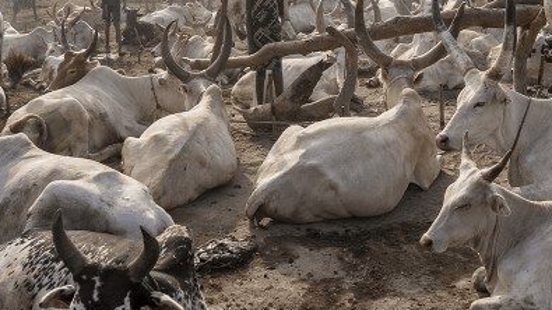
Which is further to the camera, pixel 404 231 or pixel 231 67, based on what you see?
pixel 231 67

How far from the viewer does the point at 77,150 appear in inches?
317

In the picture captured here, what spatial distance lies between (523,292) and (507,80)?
8.90m

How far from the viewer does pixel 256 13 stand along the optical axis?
10175 mm

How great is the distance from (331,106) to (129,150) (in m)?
3.38

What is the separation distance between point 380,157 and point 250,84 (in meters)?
5.16

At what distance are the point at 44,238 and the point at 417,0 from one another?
18.0 m

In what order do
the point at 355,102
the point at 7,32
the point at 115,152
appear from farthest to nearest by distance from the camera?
the point at 7,32 → the point at 355,102 → the point at 115,152

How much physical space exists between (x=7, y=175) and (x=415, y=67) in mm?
4699

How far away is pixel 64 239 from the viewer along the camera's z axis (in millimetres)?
3395

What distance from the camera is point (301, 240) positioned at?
6.20 metres

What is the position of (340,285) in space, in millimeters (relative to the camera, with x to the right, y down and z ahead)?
(471, 956, 5454)

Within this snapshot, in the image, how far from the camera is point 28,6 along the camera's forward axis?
28426mm

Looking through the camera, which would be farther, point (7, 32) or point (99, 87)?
point (7, 32)

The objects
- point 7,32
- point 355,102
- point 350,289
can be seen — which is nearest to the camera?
point 350,289

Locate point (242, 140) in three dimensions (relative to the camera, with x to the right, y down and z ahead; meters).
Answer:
(-0.42, -0.18, 9.57)

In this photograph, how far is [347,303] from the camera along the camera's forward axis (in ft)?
16.9

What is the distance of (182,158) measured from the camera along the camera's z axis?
6917 mm

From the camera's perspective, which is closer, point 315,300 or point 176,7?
point 315,300

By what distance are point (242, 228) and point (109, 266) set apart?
3163mm

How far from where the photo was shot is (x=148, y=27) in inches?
760

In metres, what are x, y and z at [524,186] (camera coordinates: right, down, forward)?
(2.16, 0.27, 6.43)

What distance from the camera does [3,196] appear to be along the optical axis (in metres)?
5.52
